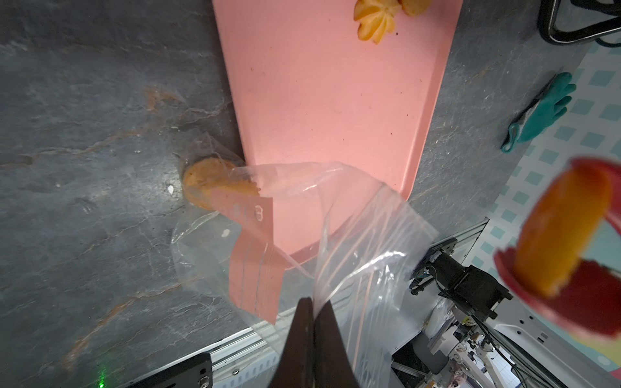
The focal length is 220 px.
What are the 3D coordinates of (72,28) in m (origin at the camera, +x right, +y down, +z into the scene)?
(-0.111, -0.069, 0.100)

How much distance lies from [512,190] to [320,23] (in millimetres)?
767

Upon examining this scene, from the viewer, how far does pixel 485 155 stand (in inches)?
17.26

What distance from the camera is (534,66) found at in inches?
14.55

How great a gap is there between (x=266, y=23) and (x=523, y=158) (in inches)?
30.61

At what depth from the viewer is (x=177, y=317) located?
0.209 meters

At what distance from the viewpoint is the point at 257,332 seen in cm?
28.6

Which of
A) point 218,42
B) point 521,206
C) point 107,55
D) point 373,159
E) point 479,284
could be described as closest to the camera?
point 107,55

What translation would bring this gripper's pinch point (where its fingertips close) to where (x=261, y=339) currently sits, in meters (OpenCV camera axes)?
(-0.073, 0.151, 0.213)

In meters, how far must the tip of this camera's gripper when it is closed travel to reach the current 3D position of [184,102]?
0.134

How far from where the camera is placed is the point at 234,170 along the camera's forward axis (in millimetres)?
169

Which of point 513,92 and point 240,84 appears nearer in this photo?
point 240,84

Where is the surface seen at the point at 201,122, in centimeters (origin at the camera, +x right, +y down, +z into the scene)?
(-7.4, -4.1, 14.5)

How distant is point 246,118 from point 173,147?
0.051m

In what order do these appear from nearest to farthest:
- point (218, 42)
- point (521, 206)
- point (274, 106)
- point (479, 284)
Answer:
point (218, 42) → point (274, 106) → point (479, 284) → point (521, 206)

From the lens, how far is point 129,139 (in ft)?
0.424

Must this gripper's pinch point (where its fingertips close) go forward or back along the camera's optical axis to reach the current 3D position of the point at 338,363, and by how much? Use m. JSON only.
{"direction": "back", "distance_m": 0.033}

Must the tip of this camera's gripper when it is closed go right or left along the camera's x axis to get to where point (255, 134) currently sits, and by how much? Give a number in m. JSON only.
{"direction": "left", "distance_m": 0.044}

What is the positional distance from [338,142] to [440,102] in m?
0.162

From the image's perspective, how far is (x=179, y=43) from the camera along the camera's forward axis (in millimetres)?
122

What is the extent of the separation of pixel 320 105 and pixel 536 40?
1.316 ft

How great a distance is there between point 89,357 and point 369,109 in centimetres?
31.9

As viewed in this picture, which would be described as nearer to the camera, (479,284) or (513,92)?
(513,92)

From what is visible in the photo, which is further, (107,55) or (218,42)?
(218,42)

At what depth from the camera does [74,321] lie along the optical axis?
0.527 ft

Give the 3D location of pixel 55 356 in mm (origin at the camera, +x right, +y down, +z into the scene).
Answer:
(-196, 120, 165)

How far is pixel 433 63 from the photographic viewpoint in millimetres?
230
